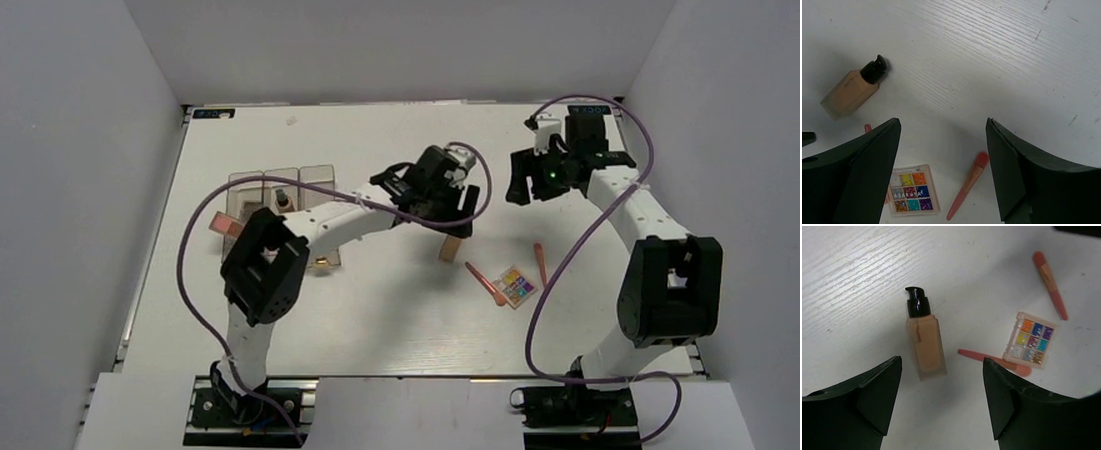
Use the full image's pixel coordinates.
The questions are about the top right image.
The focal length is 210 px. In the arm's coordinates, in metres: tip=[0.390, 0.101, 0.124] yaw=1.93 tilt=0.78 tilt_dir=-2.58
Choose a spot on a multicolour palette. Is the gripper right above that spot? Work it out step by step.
Multicolour palette: pixel (909, 189)
Where the gripper would land: (964, 102)
Gap right in the image ≈ -0.076 m
Gap up in the image ≈ -0.128 m
Image right, in the arm's axes = (cos(yaw), sin(yaw)) = (cos(1.93), sin(1.93)) = (-0.352, 0.936)
Image up, in the arm's axes = (-sin(yaw), cos(yaw)) = (-0.936, -0.352)
Move = gap right · image right + gap up · image up = -0.076 · (-0.352, 0.936) + (-0.128) · (-0.936, -0.352) = (0.147, -0.026) m
New position = tip + move = (0.390, 0.101) + (0.147, -0.026) = (0.537, 0.075) m
Distance to move = √(0.147² + (-0.026)²) = 0.149 m
Lined up (within 0.02 m)? 0.149 ≥ 0.02, so no
